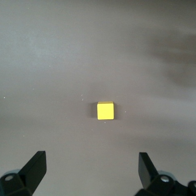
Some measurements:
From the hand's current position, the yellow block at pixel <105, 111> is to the right.
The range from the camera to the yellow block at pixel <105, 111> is forty-nine centimetres.
